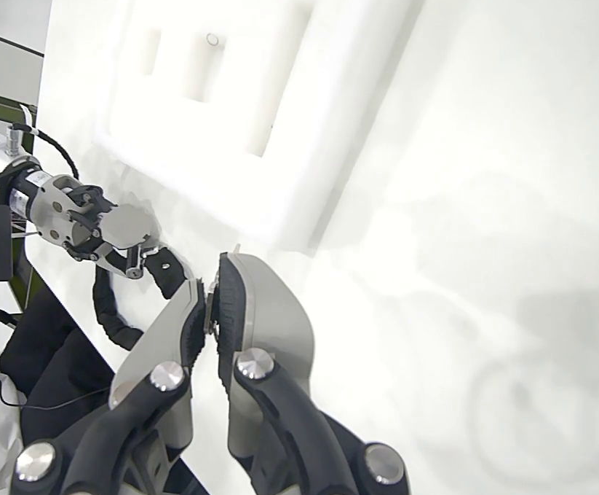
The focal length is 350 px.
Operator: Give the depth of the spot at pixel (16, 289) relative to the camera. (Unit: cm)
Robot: 108.2 cm.
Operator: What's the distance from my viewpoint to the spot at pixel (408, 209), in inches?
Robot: 9.1 in.
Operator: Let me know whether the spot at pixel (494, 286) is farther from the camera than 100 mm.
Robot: Yes.
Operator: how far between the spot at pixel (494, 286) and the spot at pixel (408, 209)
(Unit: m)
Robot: 0.064 m.
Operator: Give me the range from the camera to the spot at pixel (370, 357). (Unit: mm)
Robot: 241 mm.
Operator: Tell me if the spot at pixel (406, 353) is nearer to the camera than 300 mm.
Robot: Yes.
